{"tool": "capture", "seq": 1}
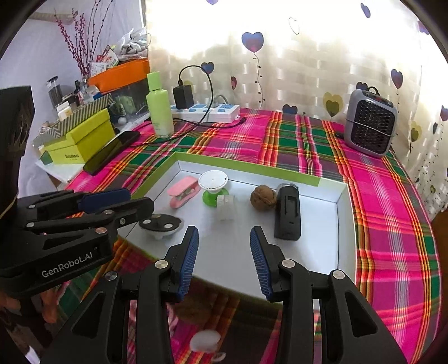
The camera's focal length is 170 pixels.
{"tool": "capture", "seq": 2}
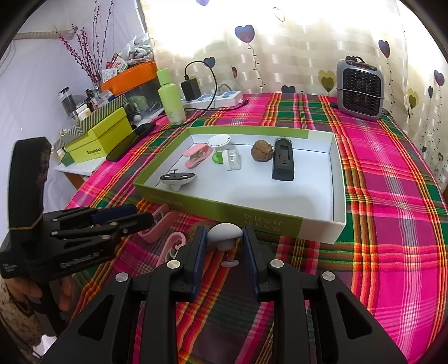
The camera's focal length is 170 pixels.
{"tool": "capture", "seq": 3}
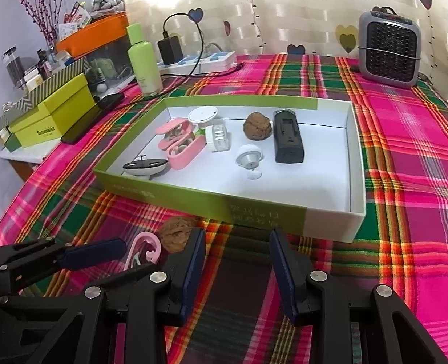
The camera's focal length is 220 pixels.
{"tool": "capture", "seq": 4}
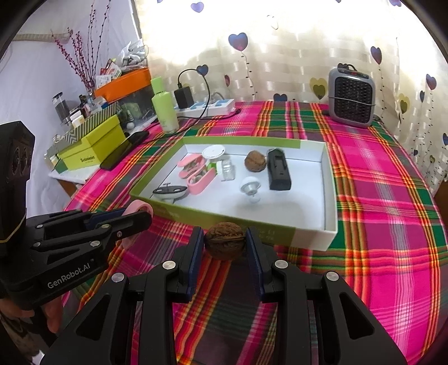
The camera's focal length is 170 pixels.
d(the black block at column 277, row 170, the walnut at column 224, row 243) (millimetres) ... 126
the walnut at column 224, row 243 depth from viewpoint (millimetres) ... 115
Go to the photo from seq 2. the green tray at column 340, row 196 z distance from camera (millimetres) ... 136
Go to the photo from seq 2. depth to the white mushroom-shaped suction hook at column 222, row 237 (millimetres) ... 110
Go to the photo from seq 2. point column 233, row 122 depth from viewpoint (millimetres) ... 339
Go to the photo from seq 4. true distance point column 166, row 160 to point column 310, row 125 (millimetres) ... 304
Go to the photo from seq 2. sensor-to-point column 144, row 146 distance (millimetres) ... 369
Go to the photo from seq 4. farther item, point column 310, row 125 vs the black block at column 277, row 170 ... point column 310, row 125
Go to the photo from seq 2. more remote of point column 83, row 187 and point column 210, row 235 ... point column 83, row 187
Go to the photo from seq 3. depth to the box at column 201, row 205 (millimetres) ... 164
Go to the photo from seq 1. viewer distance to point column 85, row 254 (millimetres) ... 61
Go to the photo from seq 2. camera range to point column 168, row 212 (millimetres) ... 196
